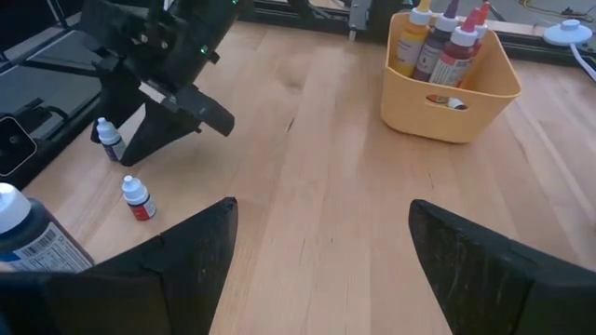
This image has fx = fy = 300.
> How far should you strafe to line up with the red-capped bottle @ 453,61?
right: 7.1 in
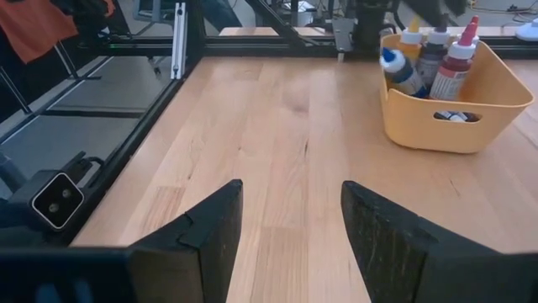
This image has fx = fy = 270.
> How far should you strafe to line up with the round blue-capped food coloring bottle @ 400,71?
right: 6.6 in
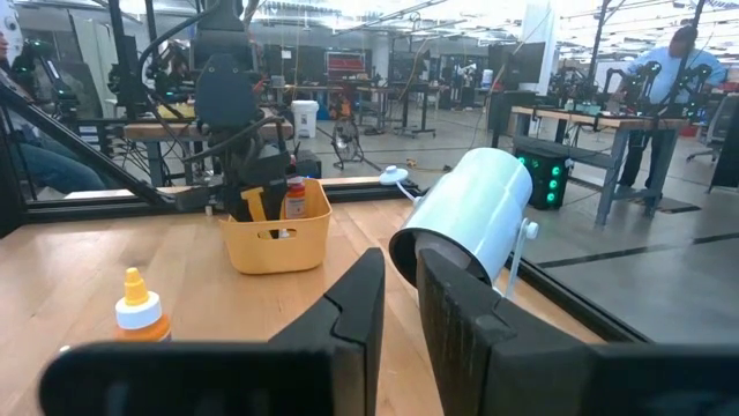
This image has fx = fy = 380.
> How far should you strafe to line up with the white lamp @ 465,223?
right: 3.1 in
